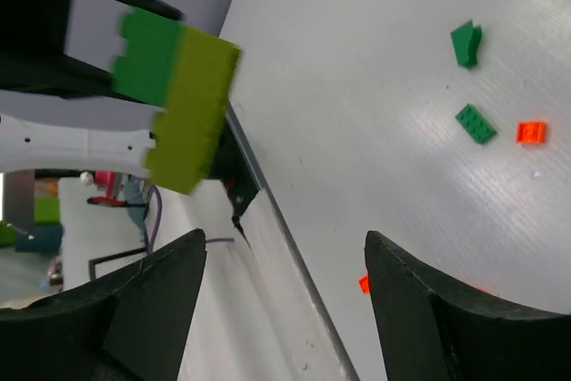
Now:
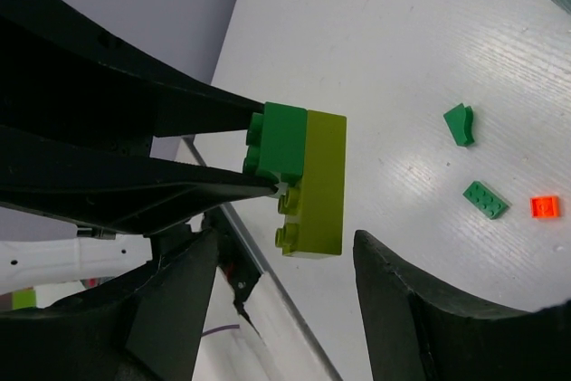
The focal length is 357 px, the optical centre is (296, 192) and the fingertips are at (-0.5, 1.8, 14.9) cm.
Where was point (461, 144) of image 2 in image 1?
[462, 65]
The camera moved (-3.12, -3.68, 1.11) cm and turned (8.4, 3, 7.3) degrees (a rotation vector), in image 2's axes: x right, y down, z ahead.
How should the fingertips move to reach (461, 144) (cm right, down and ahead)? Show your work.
In image 1: (462, 65)
Lens distortion: small
Corrected for the turn = (462, 65) rotated by (-8.4, -3, -7.3) degrees = (420, 106)
Disparity in x = 420 − 461 = -41 px
Pixels from centre = 420 − 296 = 124 px
Depth = (focal length × move right − pixels from centre × move ahead) / disparity = (357 × (-3.12) − 124 × 1.11) / (-41) = (-1113.84 − 137.64) / (-41) = -1251.48 / (-41) = 30.5 cm
Right of the camera = (x − centre x) × depth / focal length = (461 − 296) × 30.5 / 357 = 14.1 cm
Down from the camera = (y − centre y) × depth / focal length = (144 − 192) × 30.5 / 357 = -4.1 cm
Offset = (right, down, depth) − fingertips = (14.1, -4.1, 30.5) − (-0.5, 1.8, 14.9) = (14.6, -5.9, 15.6) cm
Between the fingers? no
